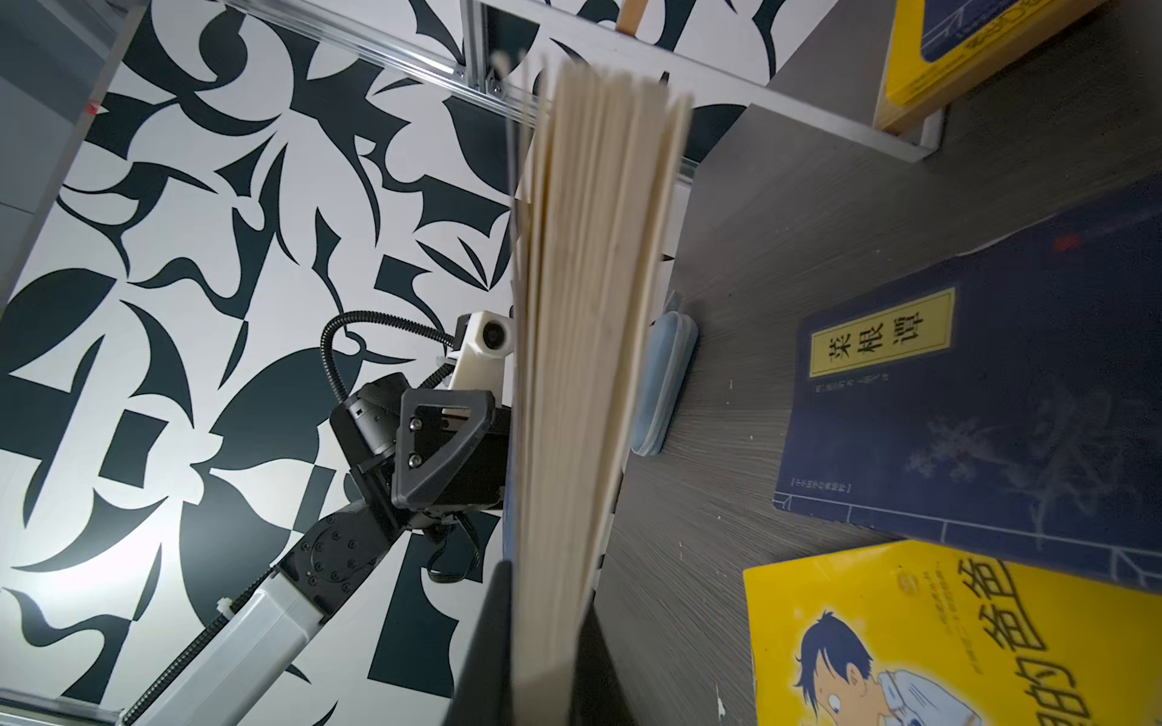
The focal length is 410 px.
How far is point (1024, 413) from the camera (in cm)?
15.6
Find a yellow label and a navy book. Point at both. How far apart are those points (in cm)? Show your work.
Yellow label: at (905, 331), depth ≈ 21.9 cm
Navy book: at (974, 432), depth ≈ 17.0 cm
Gap in the image plane ≈ 4.6 cm
Depth gap = 21.9 - 17.0 = 4.9 cm
Total distance = sqrt(gap in the image plane^2 + depth gap^2) = sqrt(4.6^2 + 4.9^2) = 6.7 cm
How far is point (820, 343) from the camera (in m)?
0.279
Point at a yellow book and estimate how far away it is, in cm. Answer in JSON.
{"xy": [902, 633], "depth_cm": 17.9}
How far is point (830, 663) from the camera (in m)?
0.207
